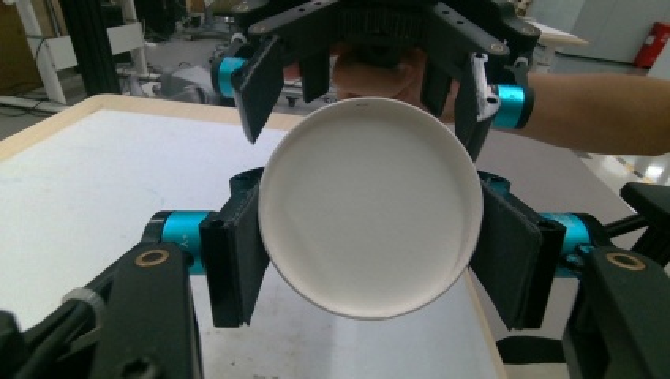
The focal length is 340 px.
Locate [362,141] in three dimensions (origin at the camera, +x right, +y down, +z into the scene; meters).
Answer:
(0.007, -0.012, 0.089)

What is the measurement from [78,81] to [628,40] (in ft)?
20.146

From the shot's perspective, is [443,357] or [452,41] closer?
[452,41]

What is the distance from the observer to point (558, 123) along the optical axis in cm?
29.3

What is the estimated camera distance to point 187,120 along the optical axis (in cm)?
53.1

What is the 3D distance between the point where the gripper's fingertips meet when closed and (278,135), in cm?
43.1

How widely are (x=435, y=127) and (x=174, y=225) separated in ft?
0.225

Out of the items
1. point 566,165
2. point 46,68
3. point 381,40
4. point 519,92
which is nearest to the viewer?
point 519,92

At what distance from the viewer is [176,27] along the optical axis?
380.3cm

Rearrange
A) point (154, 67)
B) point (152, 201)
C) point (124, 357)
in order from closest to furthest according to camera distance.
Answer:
point (124, 357)
point (152, 201)
point (154, 67)

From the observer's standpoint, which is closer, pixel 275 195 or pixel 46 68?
pixel 275 195

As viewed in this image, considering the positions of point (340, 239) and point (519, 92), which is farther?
point (519, 92)

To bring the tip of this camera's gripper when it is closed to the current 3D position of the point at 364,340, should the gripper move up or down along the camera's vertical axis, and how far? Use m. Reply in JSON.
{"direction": "down", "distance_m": 0.104}

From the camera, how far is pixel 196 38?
3786 millimetres

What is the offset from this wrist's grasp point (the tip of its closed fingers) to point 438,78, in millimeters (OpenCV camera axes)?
(42, -63, 58)

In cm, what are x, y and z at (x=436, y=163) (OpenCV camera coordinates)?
(2.6, -0.7, 8.9)

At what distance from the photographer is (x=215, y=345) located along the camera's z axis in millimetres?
235

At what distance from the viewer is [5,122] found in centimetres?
168.6

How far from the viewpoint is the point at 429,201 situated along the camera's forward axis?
8.9 centimetres

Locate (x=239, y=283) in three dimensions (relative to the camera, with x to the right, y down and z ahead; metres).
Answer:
(-0.021, 0.021, 0.076)

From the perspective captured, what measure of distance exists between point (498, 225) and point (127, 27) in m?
2.637

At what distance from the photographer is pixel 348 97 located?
0.669ft

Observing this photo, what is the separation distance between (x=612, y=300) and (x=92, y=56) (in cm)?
144.7

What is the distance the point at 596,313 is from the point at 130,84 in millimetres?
2447

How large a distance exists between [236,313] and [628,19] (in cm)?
613.2

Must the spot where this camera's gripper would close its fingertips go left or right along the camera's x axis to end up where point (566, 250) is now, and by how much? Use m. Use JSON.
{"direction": "right", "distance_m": 0.043}

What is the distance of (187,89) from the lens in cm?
174.5
